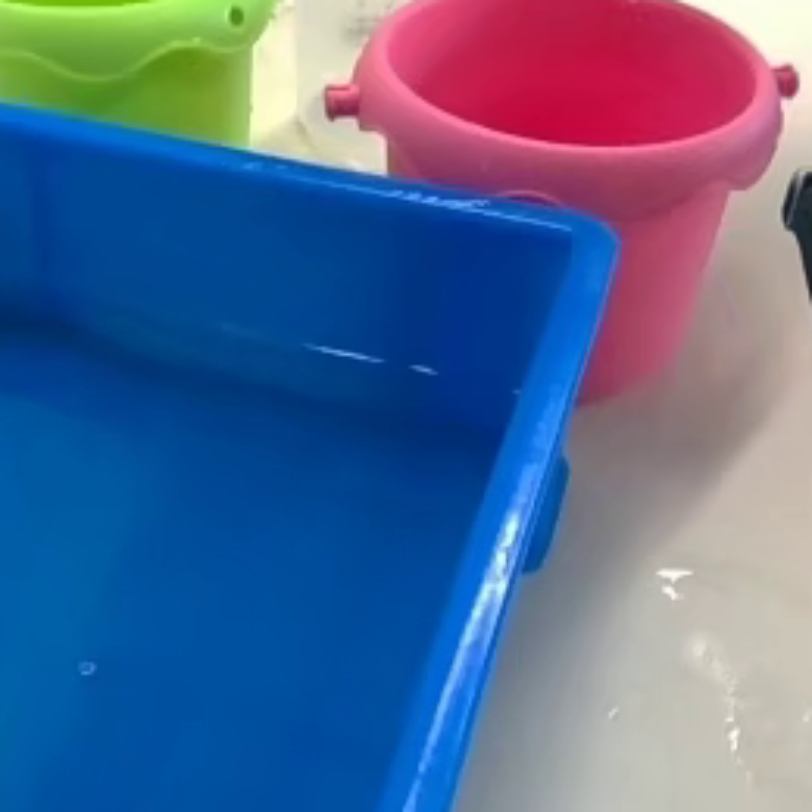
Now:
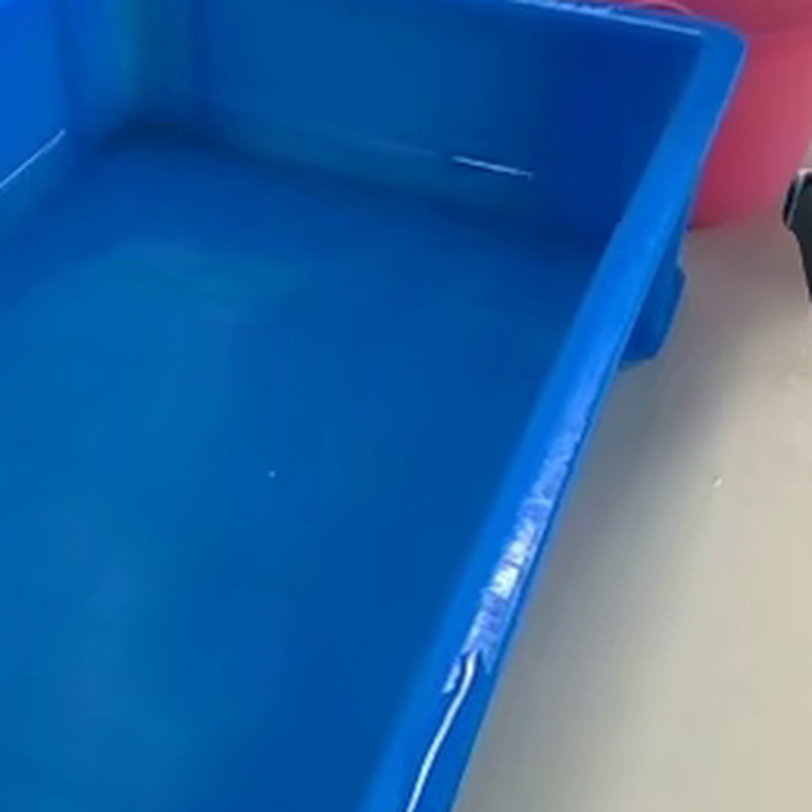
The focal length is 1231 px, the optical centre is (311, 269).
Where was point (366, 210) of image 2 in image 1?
[233, 408]
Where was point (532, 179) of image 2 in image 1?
[405, 374]
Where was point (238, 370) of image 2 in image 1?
[94, 617]
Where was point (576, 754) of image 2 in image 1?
out of view
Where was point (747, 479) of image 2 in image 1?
[643, 711]
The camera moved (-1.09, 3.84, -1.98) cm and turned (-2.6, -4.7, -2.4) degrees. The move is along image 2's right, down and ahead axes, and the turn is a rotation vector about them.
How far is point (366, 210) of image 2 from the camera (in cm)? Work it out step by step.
In image 1: (233, 408)
Lens distortion: small
Without the rotation = (233, 408) rotated by (2.6, 4.7, 2.4) degrees = (330, 350)
Shift in y = 350 − 210 = 140 px
Pixels from centre = 350 − 269 = 81 px
Depth = (focal length × move down − pixels from centre × move ahead) / shift = (1231 × 3.84 − 81 × (-1.98)) / 140 = (4727.04 − (-160.38)) / 140 = 4887.42 / 140 = 34.9 cm
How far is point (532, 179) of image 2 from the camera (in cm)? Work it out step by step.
In image 1: (405, 374)
Lens distortion: small
Without the rotation = (405, 374) rotated by (2.6, 4.7, 2.4) degrees = (504, 325)
Shift in y = 325 − 179 = 146 px
Pixels from centre = 325 − 269 = 56 px
Depth = (focal length × move down − pixels from centre × move ahead) / shift = (1231 × 3.84 − 56 × (-1.98)) / 146 = (4727.04 − (-110.88)) / 146 = 4837.92 / 146 = 33.1 cm
